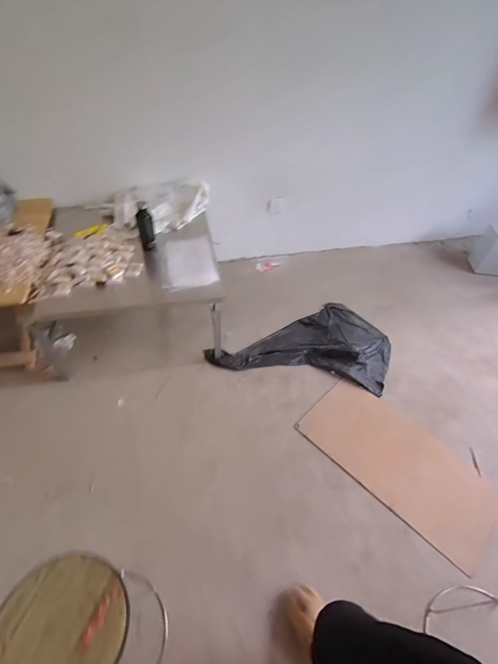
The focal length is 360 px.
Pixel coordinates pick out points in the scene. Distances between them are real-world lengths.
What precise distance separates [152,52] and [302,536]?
187.5 cm

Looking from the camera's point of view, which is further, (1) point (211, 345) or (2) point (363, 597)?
(1) point (211, 345)

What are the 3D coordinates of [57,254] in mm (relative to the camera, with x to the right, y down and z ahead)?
(-731, -295, 1369)

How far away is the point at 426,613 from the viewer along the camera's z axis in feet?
3.556

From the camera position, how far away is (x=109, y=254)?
1.409 m

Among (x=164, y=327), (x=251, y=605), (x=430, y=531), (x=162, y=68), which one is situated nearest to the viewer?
(x=251, y=605)

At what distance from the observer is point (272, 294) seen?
6.733 ft

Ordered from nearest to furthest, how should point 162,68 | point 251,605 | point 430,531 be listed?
1. point 251,605
2. point 430,531
3. point 162,68

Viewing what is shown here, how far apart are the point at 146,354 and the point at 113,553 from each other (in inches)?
30.39

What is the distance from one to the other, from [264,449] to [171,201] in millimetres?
1172

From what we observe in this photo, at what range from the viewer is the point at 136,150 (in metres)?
1.598

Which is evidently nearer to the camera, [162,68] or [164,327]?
[162,68]

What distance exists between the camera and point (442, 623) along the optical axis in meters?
1.064

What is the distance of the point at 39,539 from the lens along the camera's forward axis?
1.152 m

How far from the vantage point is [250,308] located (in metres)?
2.007

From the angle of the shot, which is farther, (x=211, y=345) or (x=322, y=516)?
(x=211, y=345)

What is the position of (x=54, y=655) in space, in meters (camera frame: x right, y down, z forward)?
(-0.404, 0.672, 0.745)

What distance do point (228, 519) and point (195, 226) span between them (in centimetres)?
123.7

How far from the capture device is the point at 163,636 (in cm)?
104.6

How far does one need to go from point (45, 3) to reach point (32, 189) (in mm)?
650

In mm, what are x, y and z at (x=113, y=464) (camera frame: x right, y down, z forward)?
(-522, 508, 1379)

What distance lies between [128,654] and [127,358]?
40.15 inches

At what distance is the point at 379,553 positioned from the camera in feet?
3.912
